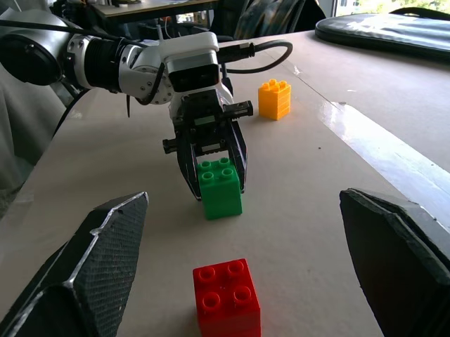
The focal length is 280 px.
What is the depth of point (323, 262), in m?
0.19
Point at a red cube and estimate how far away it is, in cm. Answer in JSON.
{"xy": [228, 312], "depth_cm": 13.4}
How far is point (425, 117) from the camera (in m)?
0.32
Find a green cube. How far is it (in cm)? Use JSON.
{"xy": [218, 175], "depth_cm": 22.1}
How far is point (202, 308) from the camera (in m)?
0.13
